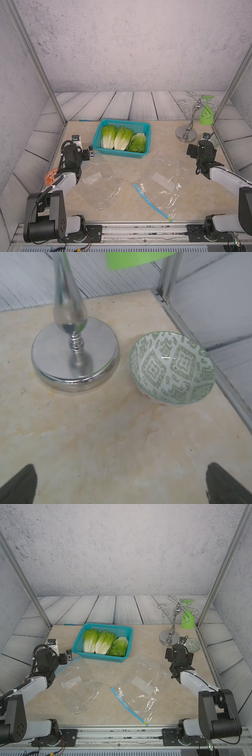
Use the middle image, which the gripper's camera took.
Question: Figure out the distance from the fingertips to the patterned bowl located at (x=172, y=368). (Unit: m) A rough figure will do. Tell me briefly.
Answer: The patterned bowl located at (x=172, y=368) sits 0.18 metres from the gripper's fingertips.

